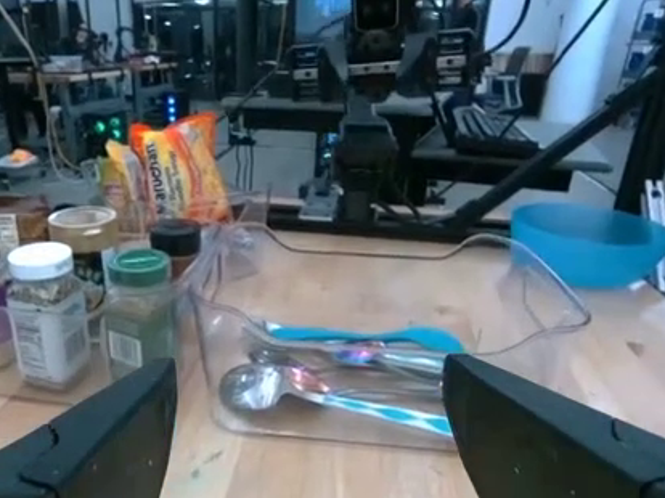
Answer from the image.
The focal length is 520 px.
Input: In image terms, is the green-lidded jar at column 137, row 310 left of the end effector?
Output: yep
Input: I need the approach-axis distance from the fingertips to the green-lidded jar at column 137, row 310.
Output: 23.8 centimeters
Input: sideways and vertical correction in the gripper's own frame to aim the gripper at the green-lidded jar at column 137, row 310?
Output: 9.5 centimeters left and 8.8 centimeters down
